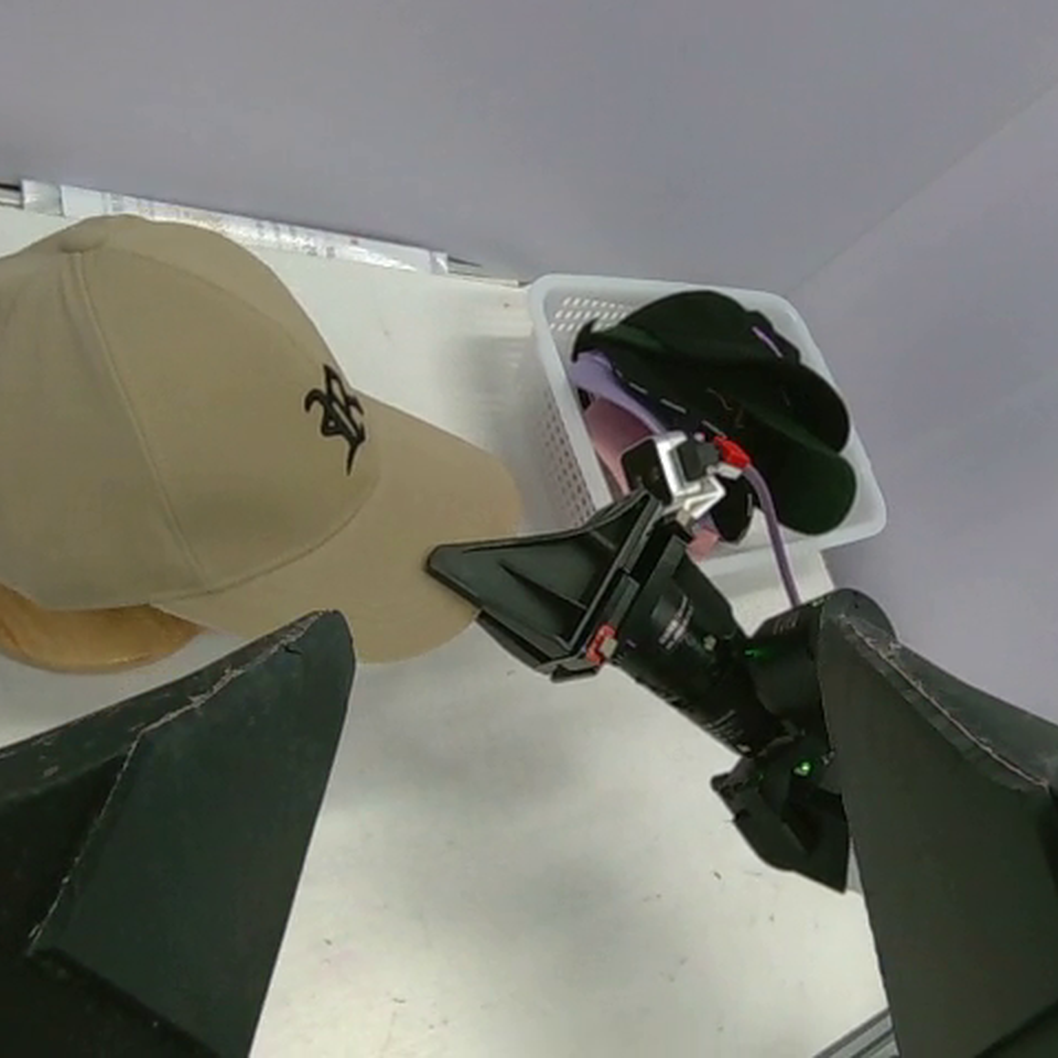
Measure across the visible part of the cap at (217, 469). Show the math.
True size: about 16.1 cm
Edge pixels: (193, 620), (253, 257)
Size in the image = sqrt((253 - 193)^2 + (620 - 257)^2) = 368 px
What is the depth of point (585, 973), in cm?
59.3
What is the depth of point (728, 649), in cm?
45.3
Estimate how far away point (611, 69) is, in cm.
64.0
